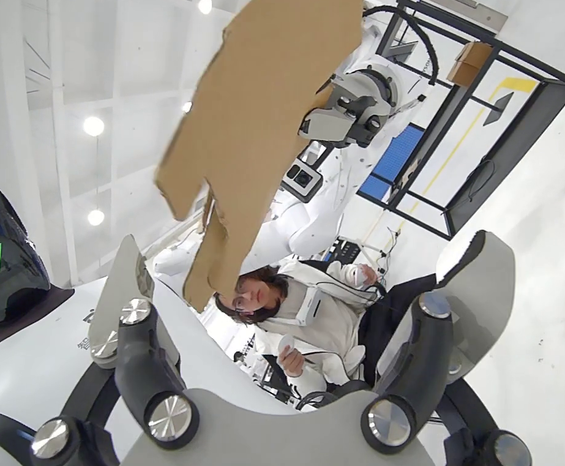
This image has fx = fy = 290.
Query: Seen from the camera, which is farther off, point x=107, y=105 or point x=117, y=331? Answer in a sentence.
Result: Point x=107, y=105 is more distant.
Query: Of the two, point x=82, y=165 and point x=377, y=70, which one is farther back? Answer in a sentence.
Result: Point x=82, y=165 is more distant.
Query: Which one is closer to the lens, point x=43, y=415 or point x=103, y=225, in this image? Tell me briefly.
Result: Looks like point x=43, y=415.
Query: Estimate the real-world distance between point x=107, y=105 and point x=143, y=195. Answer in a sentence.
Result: It comes to 4.6 feet.
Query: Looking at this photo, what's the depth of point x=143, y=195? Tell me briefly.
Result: Somewhere near 14.3 feet.
